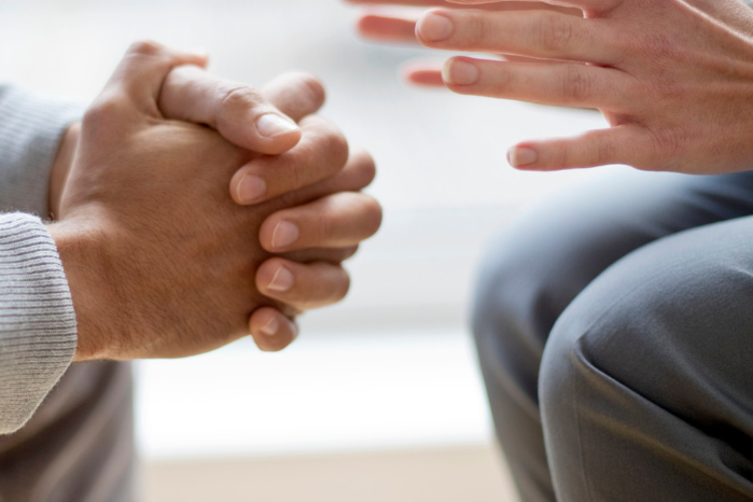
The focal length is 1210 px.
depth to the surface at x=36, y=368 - 0.531 m
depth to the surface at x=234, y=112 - 0.644 m
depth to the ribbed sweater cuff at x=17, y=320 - 0.520 m
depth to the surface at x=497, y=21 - 0.563 m
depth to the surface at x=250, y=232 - 0.655 m
